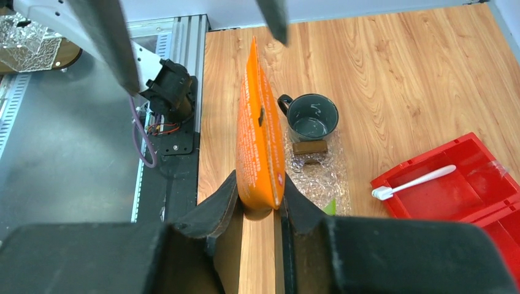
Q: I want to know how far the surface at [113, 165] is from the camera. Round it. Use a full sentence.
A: Measured from the camera, the surface at [113, 165] is 57 cm away.
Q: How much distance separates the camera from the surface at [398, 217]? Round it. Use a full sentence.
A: The surface at [398, 217] appears at a camera distance of 44 cm.
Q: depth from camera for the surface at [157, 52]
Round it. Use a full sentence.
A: The camera is separated from the surface at [157, 52] by 69 cm.
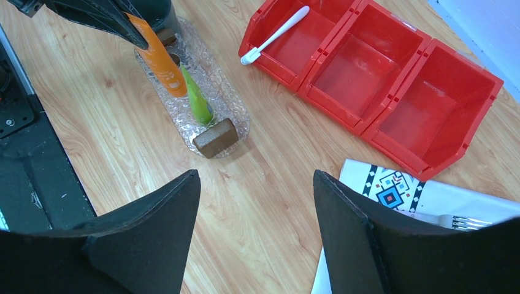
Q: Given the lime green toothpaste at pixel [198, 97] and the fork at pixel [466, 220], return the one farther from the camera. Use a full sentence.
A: Of the lime green toothpaste at pixel [198, 97] and the fork at pixel [466, 220], the more distant from the viewpoint is the fork.
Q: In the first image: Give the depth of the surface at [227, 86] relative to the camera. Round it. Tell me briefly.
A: The depth at the surface at [227, 86] is 62 cm.
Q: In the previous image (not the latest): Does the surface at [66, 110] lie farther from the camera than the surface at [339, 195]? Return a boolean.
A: true
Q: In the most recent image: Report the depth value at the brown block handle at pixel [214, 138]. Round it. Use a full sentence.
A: The brown block handle at pixel [214, 138] appears at a camera distance of 35 cm.
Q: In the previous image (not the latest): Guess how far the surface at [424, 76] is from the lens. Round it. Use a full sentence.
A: In camera coordinates, the surface at [424, 76] has a depth of 58 cm.
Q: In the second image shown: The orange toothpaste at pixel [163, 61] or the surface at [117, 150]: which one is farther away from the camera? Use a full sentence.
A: Comparing the surface at [117, 150] and the orange toothpaste at pixel [163, 61], the more distant object is the surface at [117, 150].
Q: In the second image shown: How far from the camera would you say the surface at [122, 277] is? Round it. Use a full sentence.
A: The estimated depth of the surface at [122, 277] from the camera is 7 cm.
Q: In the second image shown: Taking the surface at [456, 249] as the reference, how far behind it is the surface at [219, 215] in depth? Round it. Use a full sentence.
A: Along the optical axis, the surface at [219, 215] lies beyond the surface at [456, 249] by 37 cm.
